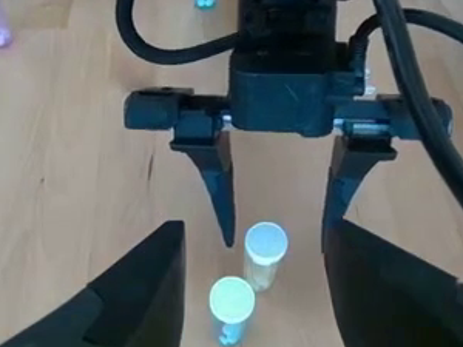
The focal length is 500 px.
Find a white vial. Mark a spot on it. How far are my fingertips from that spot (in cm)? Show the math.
Where the fingertips would meet: pixel (266, 239), depth ~ 10.9 cm
White vial: pixel (266, 244), depth ~ 31.5 cm
Ahead = object depth - fingertip depth = 31.5 - 10.9 = 20.6 cm
Right of the fingertips ~ 2.0 cm
Down from the fingertips ~ 3.8 cm
Straight-line distance = sqrt(ahead**2 + right**2 + down**2) = sqrt(20.6**2 + 2.0**2 + 3.8**2) = 21.0 cm
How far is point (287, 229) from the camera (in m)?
0.39
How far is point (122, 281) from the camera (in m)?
0.07
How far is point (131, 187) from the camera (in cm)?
40.8
